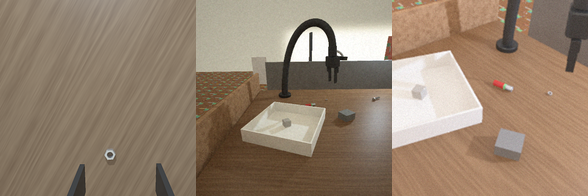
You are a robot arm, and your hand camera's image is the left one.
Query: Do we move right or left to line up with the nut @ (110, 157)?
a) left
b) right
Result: a
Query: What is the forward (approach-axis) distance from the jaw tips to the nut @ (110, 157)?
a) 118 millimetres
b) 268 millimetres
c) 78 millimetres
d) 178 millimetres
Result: a
